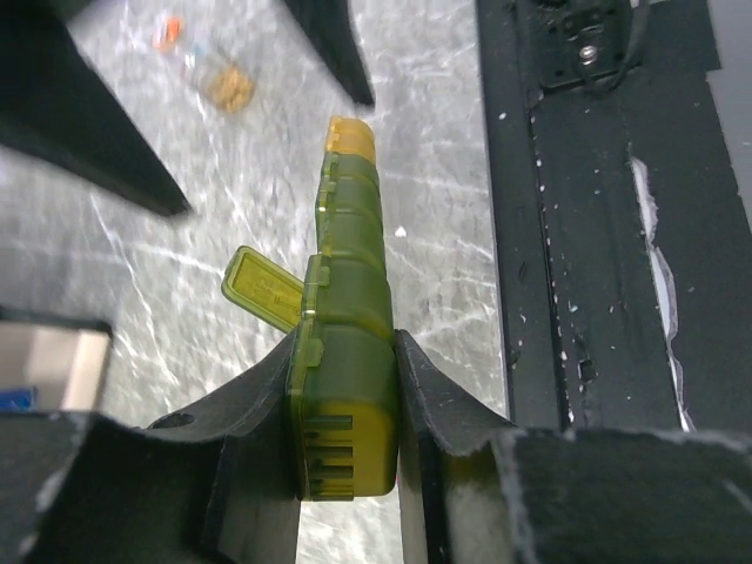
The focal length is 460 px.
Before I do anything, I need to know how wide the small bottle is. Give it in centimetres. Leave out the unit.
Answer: 4.5
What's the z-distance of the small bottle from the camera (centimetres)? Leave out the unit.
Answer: 44.5
